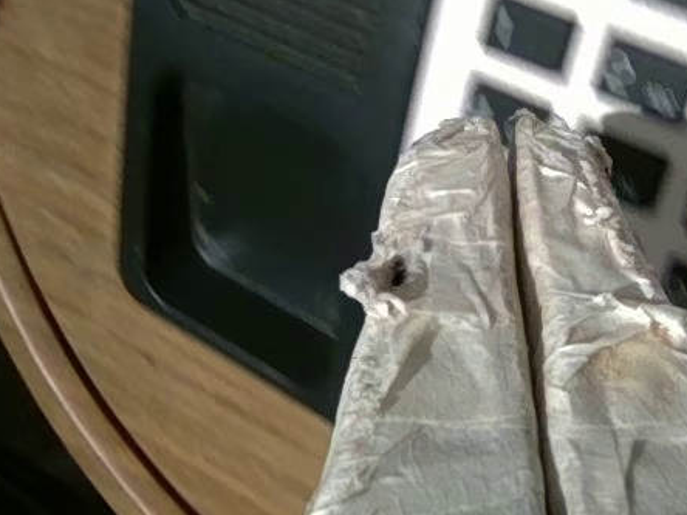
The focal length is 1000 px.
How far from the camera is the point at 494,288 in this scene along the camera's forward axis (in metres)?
0.093

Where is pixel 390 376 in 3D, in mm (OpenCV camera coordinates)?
(4, 10, 85)

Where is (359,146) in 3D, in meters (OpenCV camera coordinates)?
(0.003, -0.021, 0.185)

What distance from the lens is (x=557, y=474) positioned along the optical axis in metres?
0.078

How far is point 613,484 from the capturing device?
7.6 cm

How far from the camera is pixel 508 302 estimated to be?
0.091 meters

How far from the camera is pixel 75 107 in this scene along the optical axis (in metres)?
0.279

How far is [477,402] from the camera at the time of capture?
81 millimetres

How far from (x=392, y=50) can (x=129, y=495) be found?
0.597ft

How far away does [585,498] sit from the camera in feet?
0.247

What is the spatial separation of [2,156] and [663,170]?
217 mm

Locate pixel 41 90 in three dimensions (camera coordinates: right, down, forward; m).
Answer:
(-0.085, -0.047, 0.286)

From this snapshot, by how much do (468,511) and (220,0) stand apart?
142 mm

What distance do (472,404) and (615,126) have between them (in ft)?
0.279

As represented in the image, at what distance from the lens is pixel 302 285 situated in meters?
0.218

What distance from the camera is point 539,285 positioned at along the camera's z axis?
0.095 meters

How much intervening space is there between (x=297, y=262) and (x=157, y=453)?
0.110 metres

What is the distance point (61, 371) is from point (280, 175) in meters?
0.140
